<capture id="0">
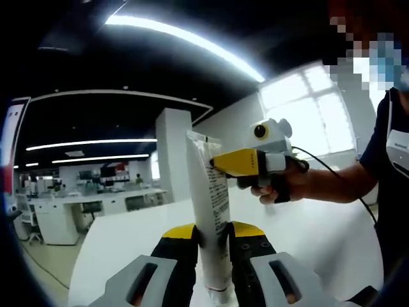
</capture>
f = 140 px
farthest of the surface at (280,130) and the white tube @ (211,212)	the surface at (280,130)
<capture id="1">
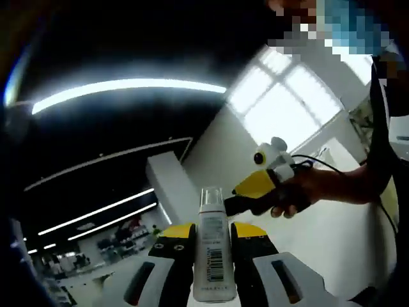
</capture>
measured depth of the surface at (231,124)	2.86 m
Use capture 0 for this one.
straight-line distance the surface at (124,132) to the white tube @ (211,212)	4.74 m
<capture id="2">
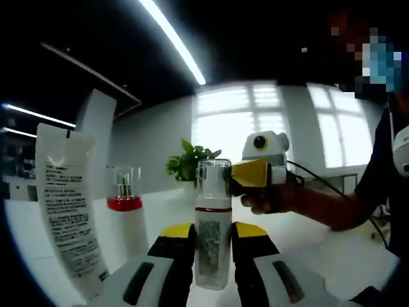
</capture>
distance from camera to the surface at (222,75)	2.33 m
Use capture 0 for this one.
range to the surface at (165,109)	2.91 m
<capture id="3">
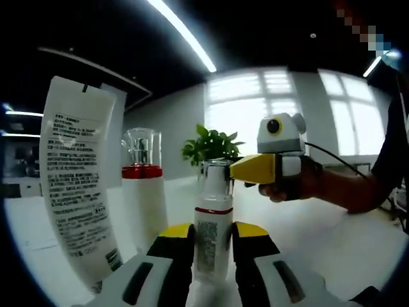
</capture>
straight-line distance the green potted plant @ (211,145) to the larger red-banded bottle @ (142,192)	0.65 m
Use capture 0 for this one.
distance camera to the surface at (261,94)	2.66 m
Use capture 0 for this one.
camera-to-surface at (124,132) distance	3.73 m
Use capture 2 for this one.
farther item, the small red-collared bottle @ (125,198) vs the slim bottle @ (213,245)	the small red-collared bottle
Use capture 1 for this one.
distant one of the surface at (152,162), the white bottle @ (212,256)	the surface at (152,162)
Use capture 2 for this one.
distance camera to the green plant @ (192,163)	0.75 m
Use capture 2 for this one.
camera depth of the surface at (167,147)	2.53 m
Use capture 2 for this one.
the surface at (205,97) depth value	2.53 m
